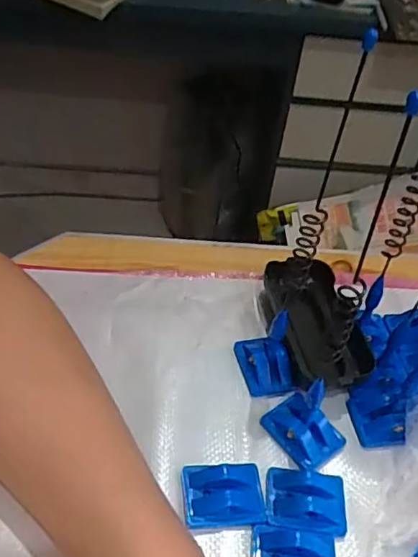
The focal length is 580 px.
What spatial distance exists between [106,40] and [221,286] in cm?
79.8

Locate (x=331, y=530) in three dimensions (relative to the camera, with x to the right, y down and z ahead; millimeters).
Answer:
(66, 137, 315)

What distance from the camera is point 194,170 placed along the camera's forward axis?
160.2cm

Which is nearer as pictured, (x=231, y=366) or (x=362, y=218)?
(x=231, y=366)

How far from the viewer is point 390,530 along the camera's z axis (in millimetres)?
318

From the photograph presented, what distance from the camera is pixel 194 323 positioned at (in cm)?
41.8

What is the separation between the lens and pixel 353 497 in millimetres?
336

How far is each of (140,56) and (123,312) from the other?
2.693 feet

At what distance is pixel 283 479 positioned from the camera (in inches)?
12.99

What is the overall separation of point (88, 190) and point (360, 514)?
1655 millimetres

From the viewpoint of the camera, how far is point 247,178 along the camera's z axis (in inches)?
60.29

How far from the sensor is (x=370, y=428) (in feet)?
1.19

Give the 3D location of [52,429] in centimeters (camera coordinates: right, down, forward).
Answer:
(-7.4, 7.1, 27.1)

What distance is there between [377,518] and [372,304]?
0.14 meters

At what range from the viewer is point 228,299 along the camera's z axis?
1.432 feet

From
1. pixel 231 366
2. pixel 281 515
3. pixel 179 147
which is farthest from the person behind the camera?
pixel 179 147

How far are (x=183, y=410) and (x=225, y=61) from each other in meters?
0.98

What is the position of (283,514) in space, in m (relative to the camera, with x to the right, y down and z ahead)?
(0.041, 0.129, 0.317)

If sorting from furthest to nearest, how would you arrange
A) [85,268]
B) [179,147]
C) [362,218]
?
[179,147]
[362,218]
[85,268]

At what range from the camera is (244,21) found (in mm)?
1006

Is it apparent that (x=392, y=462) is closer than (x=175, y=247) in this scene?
Yes

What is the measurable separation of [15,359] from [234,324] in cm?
17.3

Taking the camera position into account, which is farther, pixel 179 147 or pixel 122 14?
pixel 179 147
